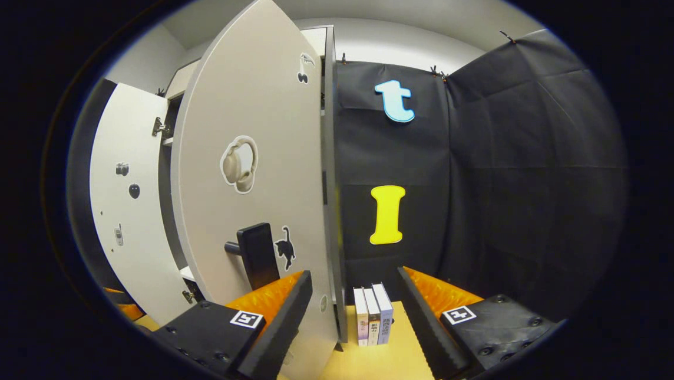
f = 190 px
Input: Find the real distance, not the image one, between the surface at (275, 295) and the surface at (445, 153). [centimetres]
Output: It comes to 101 cm.
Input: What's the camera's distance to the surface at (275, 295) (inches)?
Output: The surface at (275, 295) sits about 4 in away.
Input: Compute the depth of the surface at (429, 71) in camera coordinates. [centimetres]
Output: 83 cm, roughly.
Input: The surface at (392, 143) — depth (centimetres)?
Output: 81 cm.
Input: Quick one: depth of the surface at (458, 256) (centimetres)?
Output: About 77 cm.
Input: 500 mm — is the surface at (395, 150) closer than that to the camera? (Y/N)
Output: N
